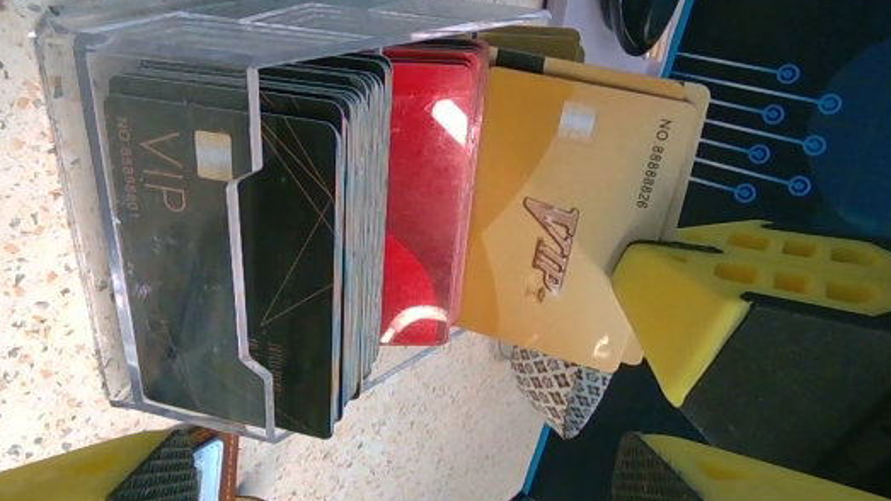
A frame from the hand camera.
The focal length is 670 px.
### Which way would a fan aimed from the gold card at pixel (557, 224) at the black card at pixel (183, 241) push the air, right or left as seen by the camera?
a) right
b) left
b

### Should a person facing the camera turn right to look at the black card at pixel (183, 241)?
a) no
b) yes
b

